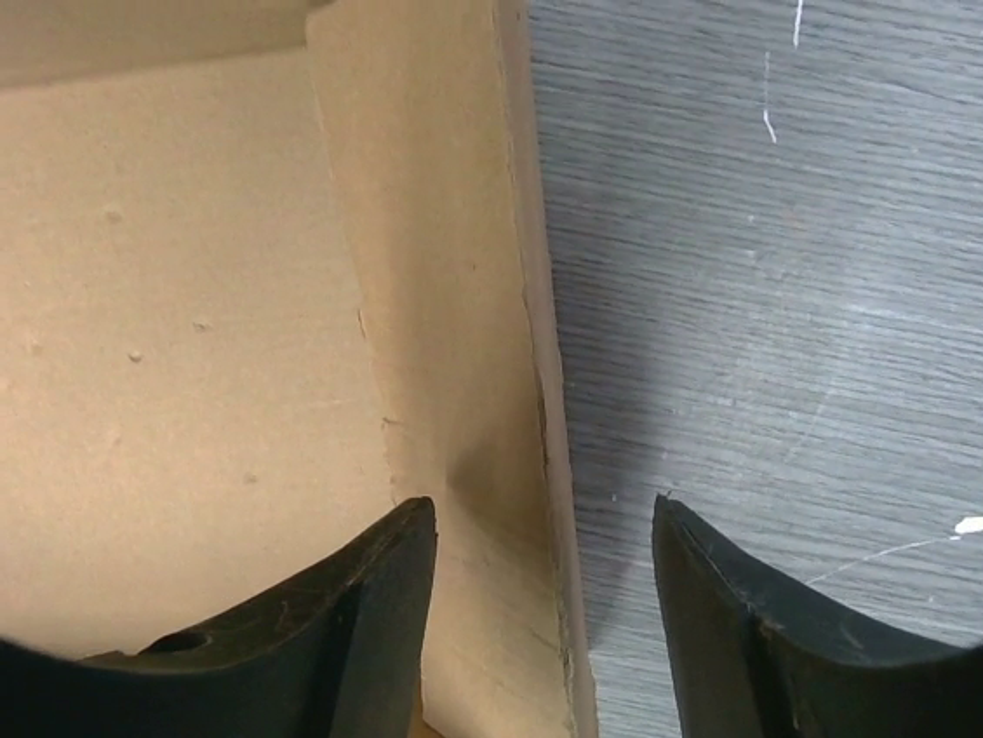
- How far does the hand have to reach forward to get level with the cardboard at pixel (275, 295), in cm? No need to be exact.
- 6cm.
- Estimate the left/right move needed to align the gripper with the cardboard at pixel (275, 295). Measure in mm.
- Left 72mm.
